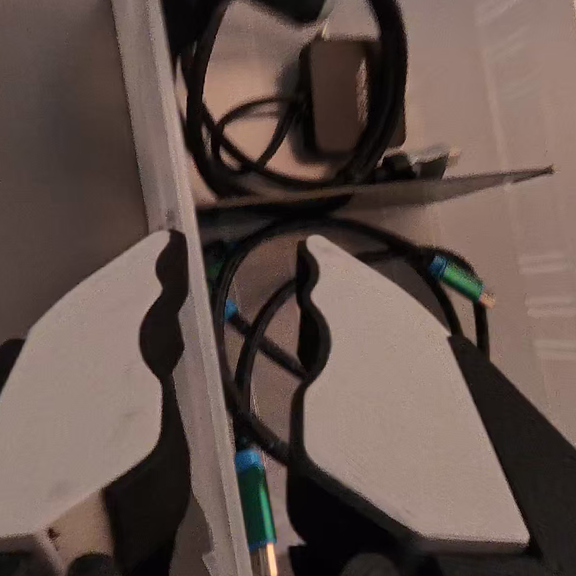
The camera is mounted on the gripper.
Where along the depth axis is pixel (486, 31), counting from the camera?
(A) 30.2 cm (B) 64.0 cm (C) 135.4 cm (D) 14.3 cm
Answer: A
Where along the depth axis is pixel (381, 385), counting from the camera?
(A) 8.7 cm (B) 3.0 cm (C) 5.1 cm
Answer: A
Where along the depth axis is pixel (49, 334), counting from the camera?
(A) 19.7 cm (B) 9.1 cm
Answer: B
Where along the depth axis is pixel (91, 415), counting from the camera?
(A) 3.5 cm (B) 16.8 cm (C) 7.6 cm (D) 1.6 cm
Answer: C
